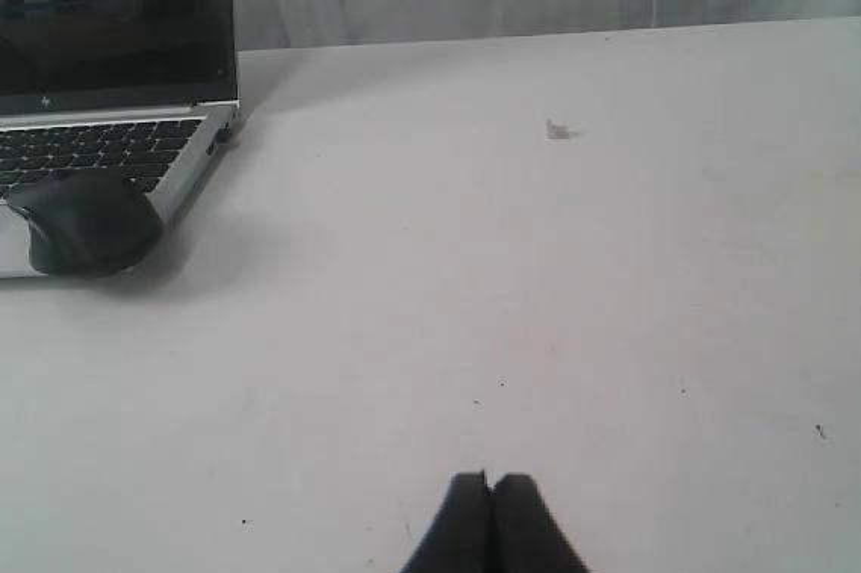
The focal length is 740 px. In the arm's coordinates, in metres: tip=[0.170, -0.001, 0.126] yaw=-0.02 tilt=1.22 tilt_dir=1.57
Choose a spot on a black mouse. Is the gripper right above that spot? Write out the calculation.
Black mouse: pixel (96, 226)
Spot straight below the gripper: below the image
Offset right in the image ≈ -0.198 m
Offset up in the image ≈ 0.246 m
Image right, in the arm's axes = (cos(yaw), sin(yaw)) = (cos(-0.02), sin(-0.02)) = (1.000, -0.020)
Image up, in the arm's axes = (-sin(yaw), cos(yaw)) = (0.020, 1.000)
Move = offset right × image right + offset up × image up = -0.198 × (1.000, -0.020) + 0.246 × (0.020, 1.000) = (-0.193, 0.250) m
Target = tip + move = (0.170, -0.001) + (-0.193, 0.250) = (-0.023, 0.249) m
Distance to move = √((-0.193)² + 0.250²) = 0.316 m
Lined up (within 0.02 m)? 0.316 ≥ 0.02, so no
